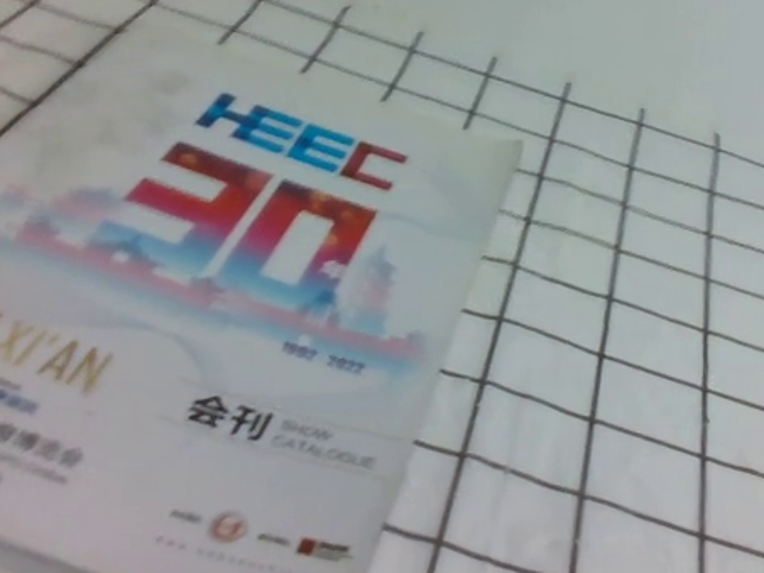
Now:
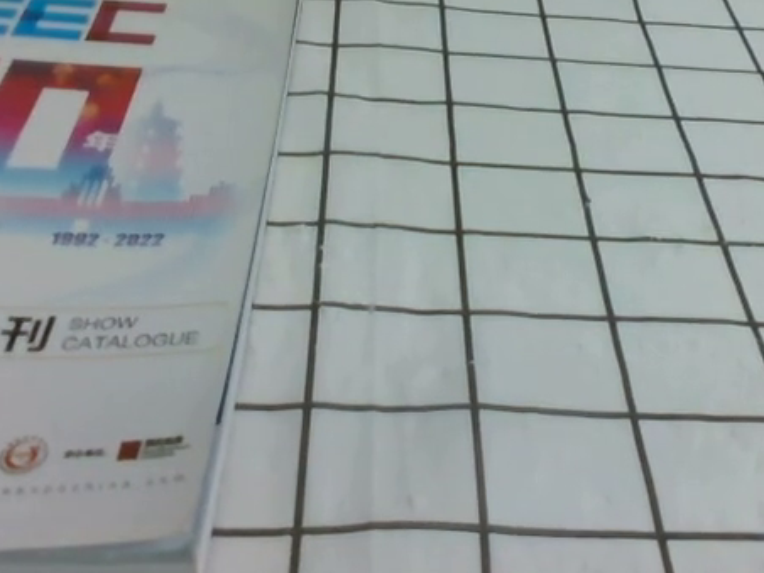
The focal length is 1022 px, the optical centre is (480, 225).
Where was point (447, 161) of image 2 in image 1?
[596, 352]
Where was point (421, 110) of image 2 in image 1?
[585, 299]
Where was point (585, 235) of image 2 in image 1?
[697, 452]
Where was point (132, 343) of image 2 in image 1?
[324, 455]
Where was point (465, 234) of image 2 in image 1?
[596, 423]
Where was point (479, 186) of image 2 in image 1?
[617, 382]
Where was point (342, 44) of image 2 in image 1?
[534, 221]
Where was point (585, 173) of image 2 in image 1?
[710, 394]
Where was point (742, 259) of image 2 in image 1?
out of view
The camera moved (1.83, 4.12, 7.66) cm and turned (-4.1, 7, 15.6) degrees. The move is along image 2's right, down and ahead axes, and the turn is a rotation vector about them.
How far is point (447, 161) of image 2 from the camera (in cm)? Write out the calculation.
Match in image 1: (596, 352)
Lens distortion: small
Without the rotation = (596, 352) rotated by (4.1, -7, -15.6) degrees = (491, 260)
Shift in y = 260 − 161 = 99 px
Pixels from centre = 260 − 225 = 35 px
Depth = (focal length × move down − pixels from centre × move ahead) / shift = (1022 × 4.12 − 35 × 7.66) / 99 = (4210.64 − 268.1) / 99 = 3942.54 / 99 = 39.8 cm
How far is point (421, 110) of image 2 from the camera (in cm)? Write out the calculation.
Match in image 1: (585, 299)
Lens distortion: small
Without the rotation = (585, 299) rotated by (4.1, -7, -15.6) degrees = (467, 212)
Shift in y = 212 − 110 = 102 px
Pixels from centre = 212 − 225 = -13 px
Depth = (focal length × move down − pixels from centre × move ahead) / shift = (1022 × 4.12 − (-13) × 7.66) / 102 = (4210.64 − (-99.58)) / 102 = 4310.22 / 102 = 42.3 cm
